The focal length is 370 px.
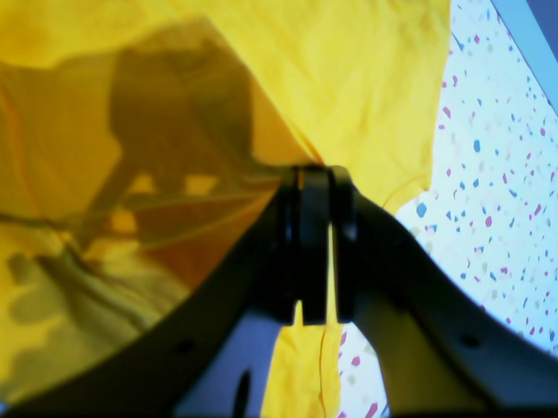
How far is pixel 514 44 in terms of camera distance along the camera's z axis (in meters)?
0.441

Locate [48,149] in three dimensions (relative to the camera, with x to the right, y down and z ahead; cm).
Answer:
(-11.4, -3.0, 19.8)

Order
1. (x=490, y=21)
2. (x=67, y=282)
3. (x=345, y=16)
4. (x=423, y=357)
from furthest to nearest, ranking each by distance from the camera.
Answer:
(x=490, y=21) → (x=345, y=16) → (x=67, y=282) → (x=423, y=357)

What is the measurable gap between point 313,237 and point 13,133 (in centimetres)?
17.3

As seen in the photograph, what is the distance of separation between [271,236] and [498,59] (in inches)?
18.54

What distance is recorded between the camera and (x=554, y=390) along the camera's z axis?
45 mm

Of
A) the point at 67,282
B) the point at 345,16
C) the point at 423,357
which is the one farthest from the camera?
the point at 345,16

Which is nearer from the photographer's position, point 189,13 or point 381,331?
point 381,331

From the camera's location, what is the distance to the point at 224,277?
75 millimetres

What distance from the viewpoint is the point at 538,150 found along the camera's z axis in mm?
463

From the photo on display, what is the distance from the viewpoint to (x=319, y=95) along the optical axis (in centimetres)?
27.8

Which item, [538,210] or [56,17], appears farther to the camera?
[538,210]

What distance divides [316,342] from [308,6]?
0.250m

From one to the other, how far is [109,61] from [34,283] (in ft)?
0.384

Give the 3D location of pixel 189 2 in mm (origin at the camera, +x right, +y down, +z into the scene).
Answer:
(-54, -126, 229)

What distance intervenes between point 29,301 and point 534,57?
0.603m

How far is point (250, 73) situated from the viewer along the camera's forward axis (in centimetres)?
22.6

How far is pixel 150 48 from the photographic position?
0.202 metres

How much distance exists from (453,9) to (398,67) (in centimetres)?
12.6

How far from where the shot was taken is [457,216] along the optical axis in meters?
0.369

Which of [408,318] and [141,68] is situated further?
[141,68]

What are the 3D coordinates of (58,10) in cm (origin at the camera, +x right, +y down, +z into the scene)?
(-11.1, -10.2, 19.9)

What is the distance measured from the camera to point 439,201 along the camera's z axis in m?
0.354
